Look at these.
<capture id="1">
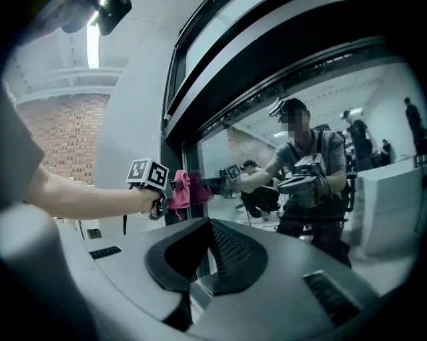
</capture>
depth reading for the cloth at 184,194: 0.372 meters
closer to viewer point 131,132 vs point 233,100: point 233,100
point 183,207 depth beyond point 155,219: 0.108 meters
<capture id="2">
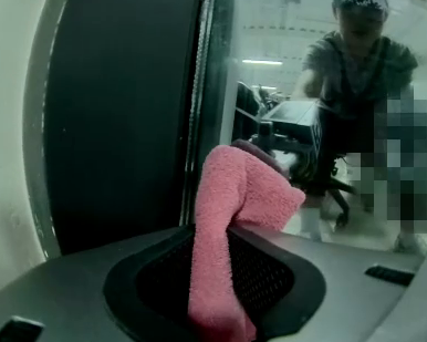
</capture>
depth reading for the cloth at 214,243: 0.093 meters
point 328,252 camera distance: 0.060 meters
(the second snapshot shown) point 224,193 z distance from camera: 0.102 meters
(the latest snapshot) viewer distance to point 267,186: 0.109 meters
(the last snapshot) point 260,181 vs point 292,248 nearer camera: point 292,248
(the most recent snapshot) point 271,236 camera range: 0.083 meters
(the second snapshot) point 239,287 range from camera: 0.088 meters
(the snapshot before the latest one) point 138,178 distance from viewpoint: 0.204 meters
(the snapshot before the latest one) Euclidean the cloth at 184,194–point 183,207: 0.050 meters
